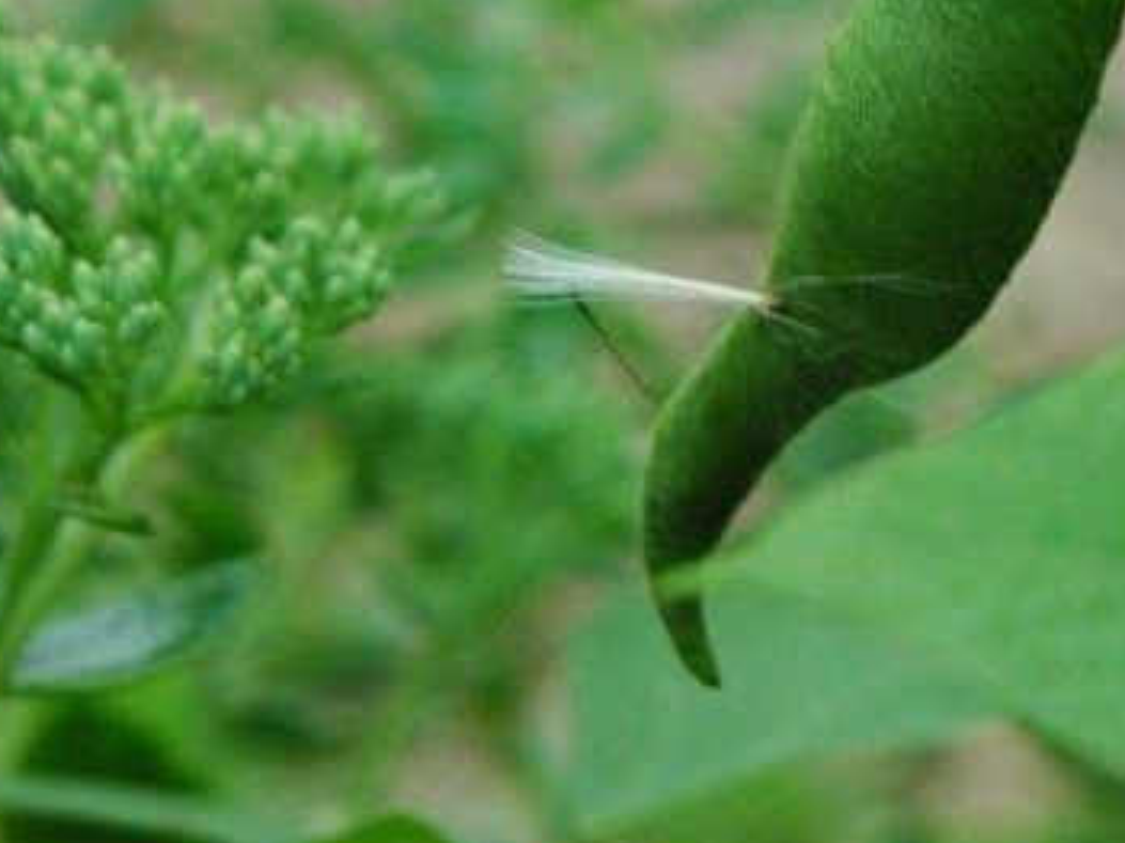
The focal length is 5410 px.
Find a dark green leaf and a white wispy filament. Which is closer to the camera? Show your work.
Dark green leaf: pixel (133, 633), depth ~ 28.3 cm
White wispy filament: pixel (610, 280), depth ~ 25.5 cm
Compare the depths: 25.5 < 28.3
Answer: white wispy filament
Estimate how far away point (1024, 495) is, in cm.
20.1
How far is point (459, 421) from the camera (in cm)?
34.7
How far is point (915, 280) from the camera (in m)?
0.239
